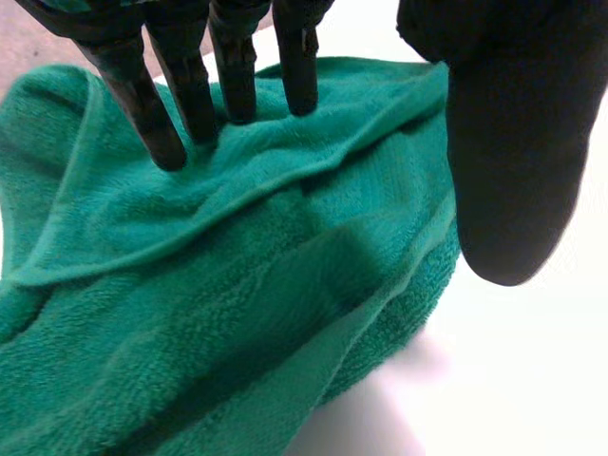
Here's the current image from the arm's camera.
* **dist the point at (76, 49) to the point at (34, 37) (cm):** 5
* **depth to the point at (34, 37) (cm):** 57
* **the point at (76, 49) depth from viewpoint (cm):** 60
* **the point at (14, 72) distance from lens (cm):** 57
